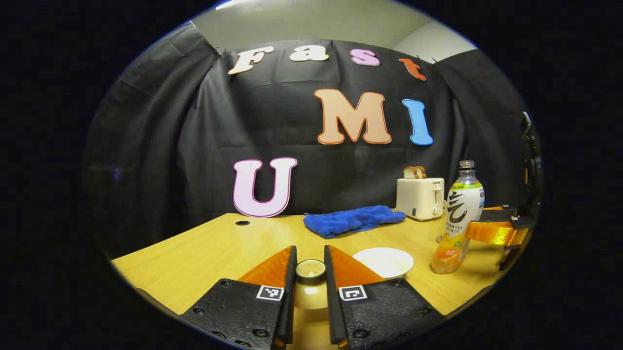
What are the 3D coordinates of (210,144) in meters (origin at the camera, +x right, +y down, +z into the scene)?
(-0.490, -0.194, 0.623)

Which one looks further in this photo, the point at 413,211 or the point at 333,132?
the point at 333,132

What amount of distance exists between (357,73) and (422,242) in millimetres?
923

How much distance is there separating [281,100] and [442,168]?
2.992 feet

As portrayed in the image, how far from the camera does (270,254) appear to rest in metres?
0.299

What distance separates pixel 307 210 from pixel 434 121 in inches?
34.86

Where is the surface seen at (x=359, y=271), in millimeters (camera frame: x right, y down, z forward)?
(36, 77, 93)

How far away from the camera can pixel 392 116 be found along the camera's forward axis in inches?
25.69

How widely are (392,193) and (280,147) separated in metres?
0.581

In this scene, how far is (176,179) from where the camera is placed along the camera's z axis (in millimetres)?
507

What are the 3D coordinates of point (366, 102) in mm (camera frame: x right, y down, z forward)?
(273, -431, 648)

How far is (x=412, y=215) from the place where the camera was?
0.472 metres

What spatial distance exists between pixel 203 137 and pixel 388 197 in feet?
3.126

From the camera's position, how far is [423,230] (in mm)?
348

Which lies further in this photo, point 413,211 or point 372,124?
point 372,124

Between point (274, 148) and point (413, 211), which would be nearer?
point (413, 211)

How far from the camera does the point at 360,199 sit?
67.8 cm

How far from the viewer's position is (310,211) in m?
0.681

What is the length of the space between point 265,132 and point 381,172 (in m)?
0.575

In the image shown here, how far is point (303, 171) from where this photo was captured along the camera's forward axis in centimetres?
67.4

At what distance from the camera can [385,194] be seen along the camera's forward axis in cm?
67.7
